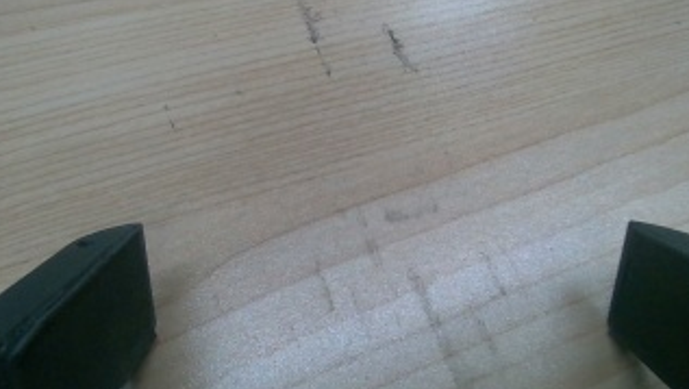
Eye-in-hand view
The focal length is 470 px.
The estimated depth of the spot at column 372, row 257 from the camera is 10 centimeters.
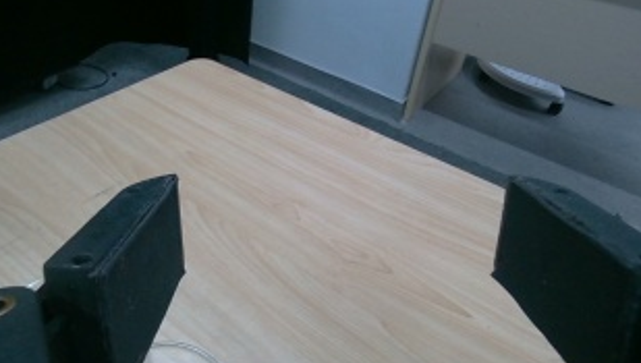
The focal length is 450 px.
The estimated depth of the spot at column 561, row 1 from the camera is 128 centimeters.
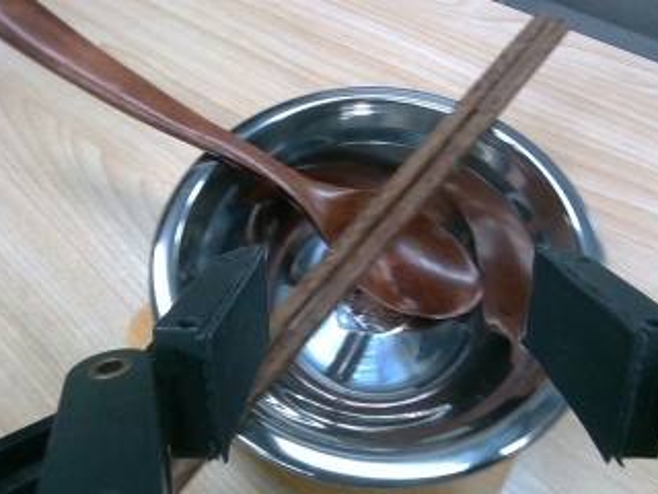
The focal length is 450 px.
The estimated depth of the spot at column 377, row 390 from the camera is 16 centimeters.
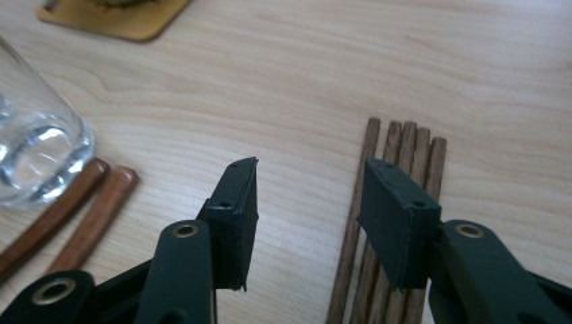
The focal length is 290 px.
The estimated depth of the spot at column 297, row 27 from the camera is 22 centimeters.
